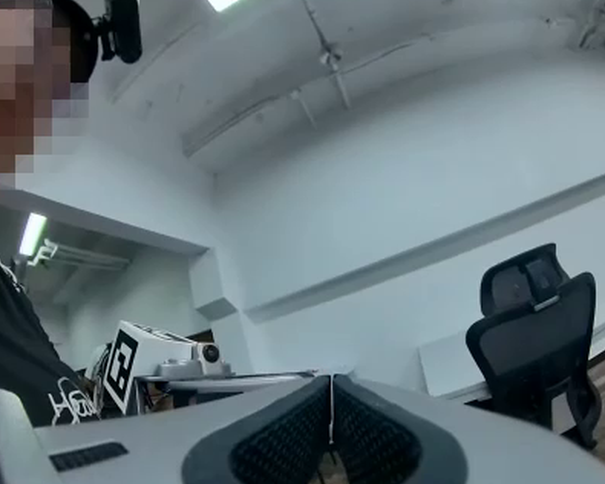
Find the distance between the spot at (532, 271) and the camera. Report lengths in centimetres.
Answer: Roughly 46.6 cm.
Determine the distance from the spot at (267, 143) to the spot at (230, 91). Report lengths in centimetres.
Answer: It comes to 62.1 cm.
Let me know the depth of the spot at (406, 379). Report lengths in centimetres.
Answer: About 144.5 cm.
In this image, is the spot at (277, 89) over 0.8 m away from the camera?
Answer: yes
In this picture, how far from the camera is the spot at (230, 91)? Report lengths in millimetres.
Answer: I'd say 1937 mm.
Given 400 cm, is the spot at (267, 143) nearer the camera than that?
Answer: yes
